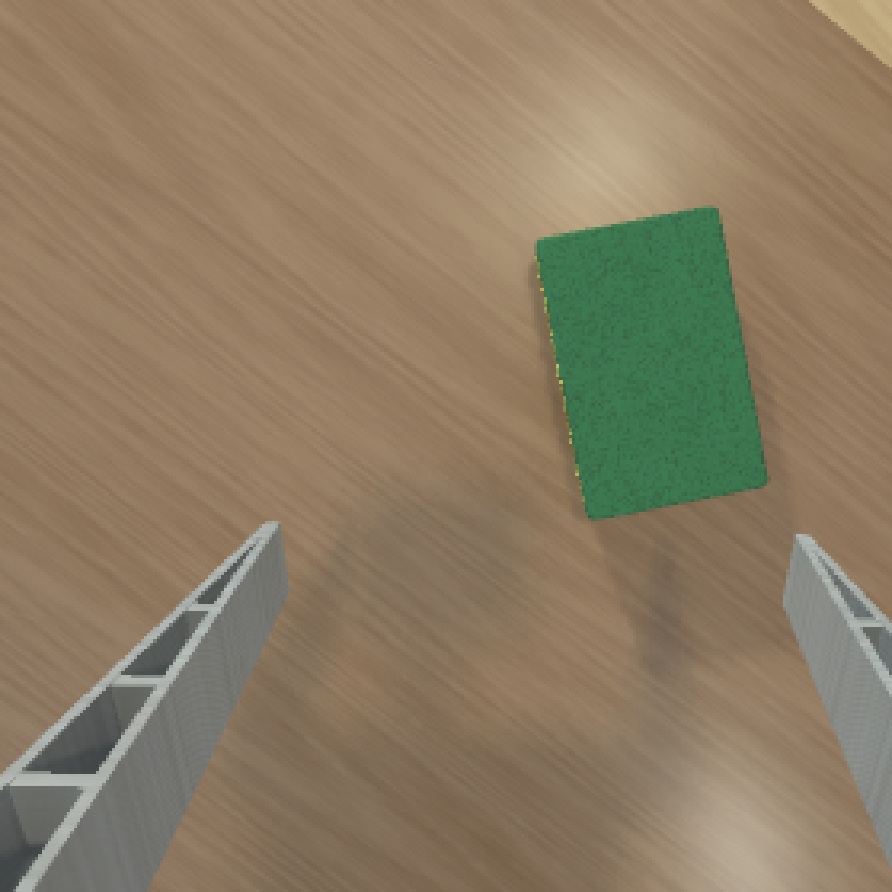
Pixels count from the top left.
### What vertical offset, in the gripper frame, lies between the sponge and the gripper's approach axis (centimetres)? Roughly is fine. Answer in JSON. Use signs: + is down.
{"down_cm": -1}

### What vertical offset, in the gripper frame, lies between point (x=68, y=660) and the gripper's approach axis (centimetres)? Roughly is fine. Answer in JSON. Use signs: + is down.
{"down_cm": 9}

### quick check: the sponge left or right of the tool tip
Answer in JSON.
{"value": "right"}

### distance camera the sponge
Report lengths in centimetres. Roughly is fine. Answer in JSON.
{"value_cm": 21}

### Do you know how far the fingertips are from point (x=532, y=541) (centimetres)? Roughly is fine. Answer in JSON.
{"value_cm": 10}

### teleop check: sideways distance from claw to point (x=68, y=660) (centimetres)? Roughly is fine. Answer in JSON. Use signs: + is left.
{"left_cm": 16}

